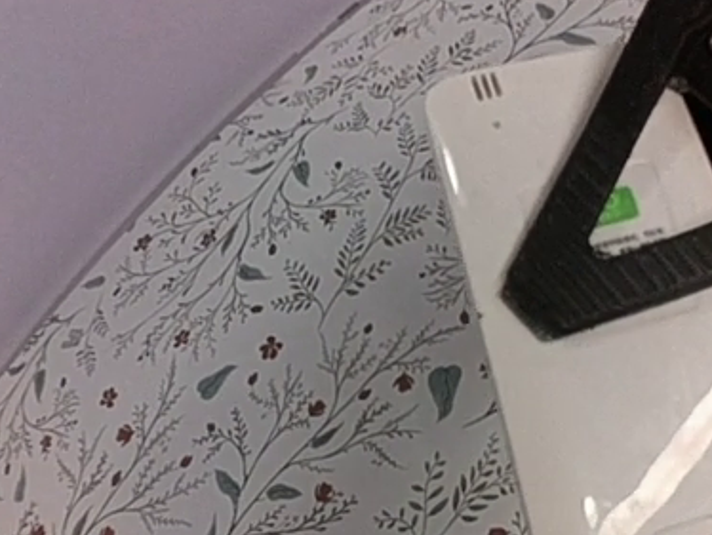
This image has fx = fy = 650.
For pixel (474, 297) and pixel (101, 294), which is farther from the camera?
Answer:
pixel (101, 294)
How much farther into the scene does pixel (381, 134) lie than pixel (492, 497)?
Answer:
about 19.2 cm
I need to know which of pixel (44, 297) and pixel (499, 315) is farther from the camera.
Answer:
pixel (44, 297)
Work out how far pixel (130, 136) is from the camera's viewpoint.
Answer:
about 56.9 cm
